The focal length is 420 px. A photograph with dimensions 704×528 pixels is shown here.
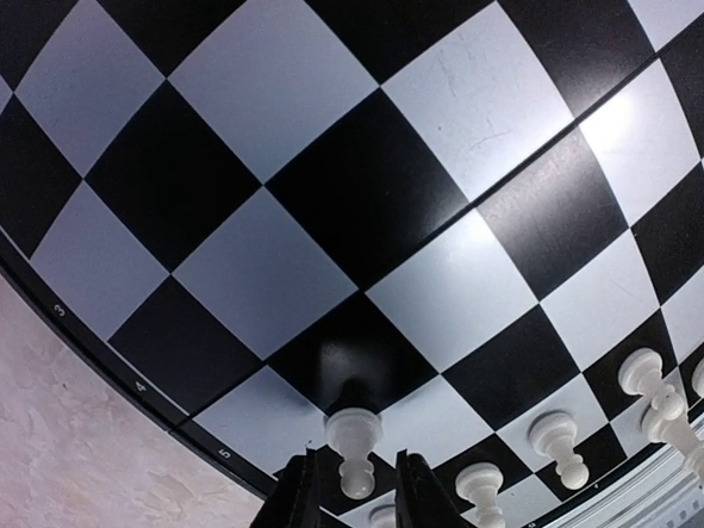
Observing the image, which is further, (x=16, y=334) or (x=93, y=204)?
(x=16, y=334)

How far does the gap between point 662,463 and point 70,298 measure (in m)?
0.259

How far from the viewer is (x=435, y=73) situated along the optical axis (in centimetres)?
7.8

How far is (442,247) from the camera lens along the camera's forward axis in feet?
0.304

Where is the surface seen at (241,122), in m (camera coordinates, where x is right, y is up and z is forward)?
(-0.023, 0.029, 0.081)

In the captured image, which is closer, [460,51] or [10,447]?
[460,51]

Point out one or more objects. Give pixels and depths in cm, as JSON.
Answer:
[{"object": "white pawn", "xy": [354, 447], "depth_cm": 9.9}, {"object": "black square", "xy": [350, 358], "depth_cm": 10.3}]

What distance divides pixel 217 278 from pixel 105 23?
0.065 m

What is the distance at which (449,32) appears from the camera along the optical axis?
7.5 cm

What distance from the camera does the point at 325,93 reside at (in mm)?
80

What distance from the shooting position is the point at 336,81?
3.10 inches

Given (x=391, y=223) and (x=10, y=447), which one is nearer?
(x=391, y=223)

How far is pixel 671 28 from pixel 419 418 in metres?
0.126

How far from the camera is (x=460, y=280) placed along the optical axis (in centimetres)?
9.6

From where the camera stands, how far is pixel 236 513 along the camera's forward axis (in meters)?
0.153

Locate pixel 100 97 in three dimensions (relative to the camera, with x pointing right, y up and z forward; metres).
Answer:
(-0.056, 0.037, 0.077)

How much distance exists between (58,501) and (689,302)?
11.31 inches

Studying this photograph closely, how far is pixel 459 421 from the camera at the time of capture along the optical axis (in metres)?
0.113
